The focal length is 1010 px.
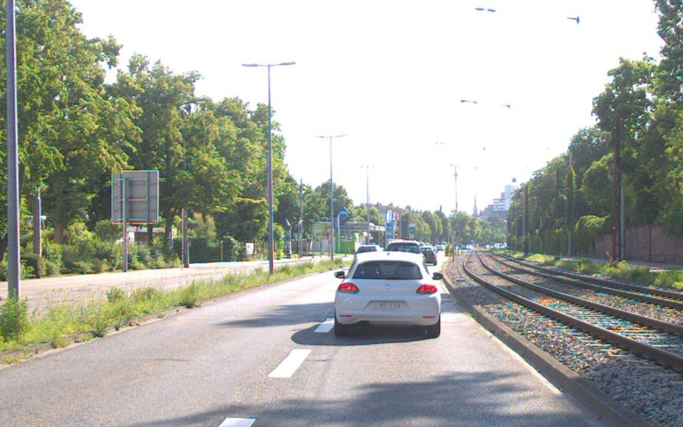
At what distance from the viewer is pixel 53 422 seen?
335 inches

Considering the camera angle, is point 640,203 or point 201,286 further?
point 640,203

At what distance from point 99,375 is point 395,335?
5.89m

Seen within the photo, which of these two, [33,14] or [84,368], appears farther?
[33,14]

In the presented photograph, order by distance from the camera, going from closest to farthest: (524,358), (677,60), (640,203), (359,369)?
(359,369) → (524,358) → (677,60) → (640,203)

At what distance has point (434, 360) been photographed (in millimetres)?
12774

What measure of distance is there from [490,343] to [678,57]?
36.9 m

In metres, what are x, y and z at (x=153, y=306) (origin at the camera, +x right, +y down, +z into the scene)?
(-3.86, 1.83, 21.27)

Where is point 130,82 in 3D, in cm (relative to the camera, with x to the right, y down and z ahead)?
(-1435, -848, 7089)

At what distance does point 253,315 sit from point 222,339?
189 inches

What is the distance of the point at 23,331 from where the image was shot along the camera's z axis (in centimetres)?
1442

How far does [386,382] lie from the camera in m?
10.6

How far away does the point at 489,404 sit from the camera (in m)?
9.28

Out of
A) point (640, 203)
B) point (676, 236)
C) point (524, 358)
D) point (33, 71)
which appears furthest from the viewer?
point (640, 203)

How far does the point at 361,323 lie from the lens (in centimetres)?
1641

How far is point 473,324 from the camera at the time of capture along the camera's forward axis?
720 inches

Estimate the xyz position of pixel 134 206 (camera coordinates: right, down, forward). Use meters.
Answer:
(-12.28, -0.40, 61.59)

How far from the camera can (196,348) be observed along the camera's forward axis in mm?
14237

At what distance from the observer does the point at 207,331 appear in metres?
16.9

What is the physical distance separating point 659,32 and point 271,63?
1950 centimetres

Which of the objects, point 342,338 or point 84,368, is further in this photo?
point 342,338

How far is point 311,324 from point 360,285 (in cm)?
228

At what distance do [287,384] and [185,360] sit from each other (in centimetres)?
275
